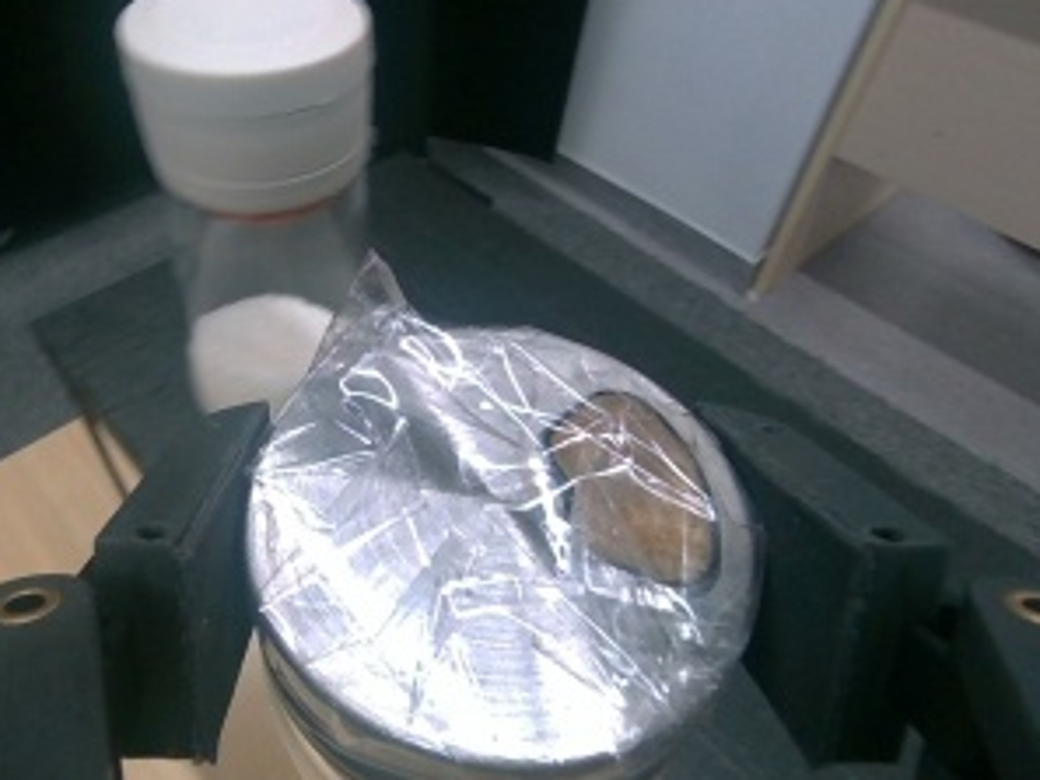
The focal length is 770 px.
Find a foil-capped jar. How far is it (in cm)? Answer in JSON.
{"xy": [495, 564], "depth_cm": 8.3}
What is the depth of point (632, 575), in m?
0.082
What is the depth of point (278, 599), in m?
0.081
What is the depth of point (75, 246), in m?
1.686
